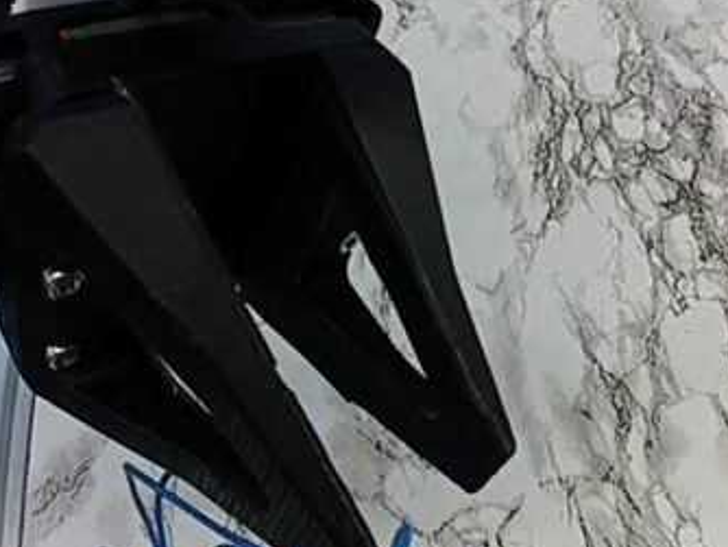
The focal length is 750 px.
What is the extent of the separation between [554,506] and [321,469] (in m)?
0.27

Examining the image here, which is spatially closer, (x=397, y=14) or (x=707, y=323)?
(x=707, y=323)

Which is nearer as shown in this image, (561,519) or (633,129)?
(561,519)

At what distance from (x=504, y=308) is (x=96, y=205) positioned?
0.32 meters

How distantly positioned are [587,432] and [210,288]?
0.30 m

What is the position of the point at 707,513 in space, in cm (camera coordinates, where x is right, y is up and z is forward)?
(16.8, -12.0, 33.3)

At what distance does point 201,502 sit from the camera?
0.35m

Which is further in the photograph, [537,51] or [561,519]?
[537,51]

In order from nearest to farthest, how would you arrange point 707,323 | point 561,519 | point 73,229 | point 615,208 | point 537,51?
point 73,229, point 561,519, point 707,323, point 615,208, point 537,51

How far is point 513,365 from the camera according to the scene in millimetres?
381

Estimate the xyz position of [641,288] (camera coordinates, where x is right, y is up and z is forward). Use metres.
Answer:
(0.154, -0.010, 0.398)

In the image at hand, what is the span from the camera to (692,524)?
33.1 cm

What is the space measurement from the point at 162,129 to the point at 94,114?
0.067 feet

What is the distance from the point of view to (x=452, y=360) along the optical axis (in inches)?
4.88

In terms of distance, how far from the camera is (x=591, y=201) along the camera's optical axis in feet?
1.41

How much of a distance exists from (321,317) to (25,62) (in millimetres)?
77

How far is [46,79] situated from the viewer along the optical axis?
0.11 meters

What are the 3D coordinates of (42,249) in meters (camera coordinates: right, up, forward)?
(-0.050, 0.003, 0.109)

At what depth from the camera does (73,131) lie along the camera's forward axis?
10.1 cm

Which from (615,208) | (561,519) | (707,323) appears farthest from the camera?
(615,208)

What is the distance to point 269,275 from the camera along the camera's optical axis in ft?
0.54

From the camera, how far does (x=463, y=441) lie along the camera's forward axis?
129mm

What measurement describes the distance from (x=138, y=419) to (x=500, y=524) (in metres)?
0.26
